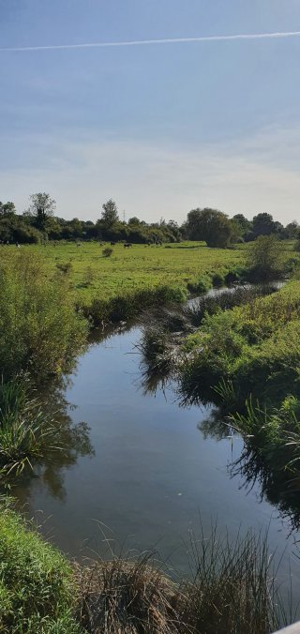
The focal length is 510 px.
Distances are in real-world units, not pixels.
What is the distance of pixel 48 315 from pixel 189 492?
752 centimetres

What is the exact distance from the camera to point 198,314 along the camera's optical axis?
2508 centimetres

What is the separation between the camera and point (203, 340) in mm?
17984

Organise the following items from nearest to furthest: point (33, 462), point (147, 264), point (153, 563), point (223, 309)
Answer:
point (153, 563) < point (33, 462) < point (223, 309) < point (147, 264)

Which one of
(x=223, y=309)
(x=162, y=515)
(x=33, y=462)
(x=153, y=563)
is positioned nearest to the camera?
(x=153, y=563)

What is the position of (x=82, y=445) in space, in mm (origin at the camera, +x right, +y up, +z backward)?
(-1678, -3183, -12695)

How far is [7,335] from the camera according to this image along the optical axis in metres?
14.7

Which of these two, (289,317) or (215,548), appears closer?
(215,548)

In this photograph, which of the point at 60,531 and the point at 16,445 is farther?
the point at 16,445

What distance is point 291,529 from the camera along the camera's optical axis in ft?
30.2

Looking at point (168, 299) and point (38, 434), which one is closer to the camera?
point (38, 434)

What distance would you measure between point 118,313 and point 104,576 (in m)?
21.9

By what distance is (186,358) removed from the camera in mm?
17406

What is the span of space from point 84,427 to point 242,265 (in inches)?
1589

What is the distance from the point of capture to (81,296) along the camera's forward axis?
26250 millimetres

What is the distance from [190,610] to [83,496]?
4.51m

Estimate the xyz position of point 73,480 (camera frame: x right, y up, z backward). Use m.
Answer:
(-1.62, -3.47, -10.91)

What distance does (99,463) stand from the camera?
38.5 feet

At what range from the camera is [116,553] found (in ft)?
27.3

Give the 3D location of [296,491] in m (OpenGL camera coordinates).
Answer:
(2.82, -3.36, -9.87)

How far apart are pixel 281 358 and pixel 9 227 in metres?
54.0

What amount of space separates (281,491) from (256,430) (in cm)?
179

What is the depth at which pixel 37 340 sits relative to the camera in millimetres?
15711
